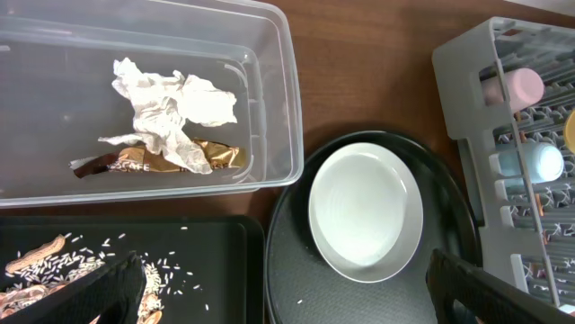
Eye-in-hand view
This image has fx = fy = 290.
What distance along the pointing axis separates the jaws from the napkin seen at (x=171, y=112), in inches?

Approx. 9.1 inches.

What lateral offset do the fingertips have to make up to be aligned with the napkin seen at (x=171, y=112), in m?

Left 0.125 metres.

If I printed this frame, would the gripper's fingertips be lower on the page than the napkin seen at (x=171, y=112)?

Yes.

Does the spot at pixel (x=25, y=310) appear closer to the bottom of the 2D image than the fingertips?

Yes.

